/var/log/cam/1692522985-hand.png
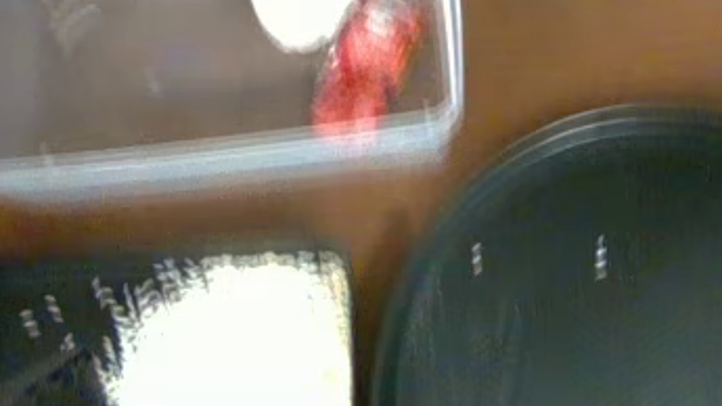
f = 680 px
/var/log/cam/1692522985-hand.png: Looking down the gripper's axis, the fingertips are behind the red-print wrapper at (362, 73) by 38 cm.
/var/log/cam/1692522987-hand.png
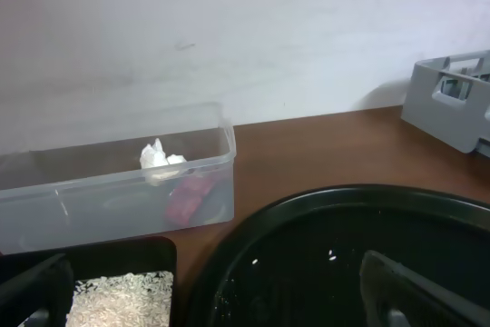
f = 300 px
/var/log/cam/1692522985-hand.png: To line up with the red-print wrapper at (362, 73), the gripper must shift left.
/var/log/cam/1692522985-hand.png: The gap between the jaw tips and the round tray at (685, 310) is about 37 cm.
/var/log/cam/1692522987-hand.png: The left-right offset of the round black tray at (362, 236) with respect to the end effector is 16 cm to the right.
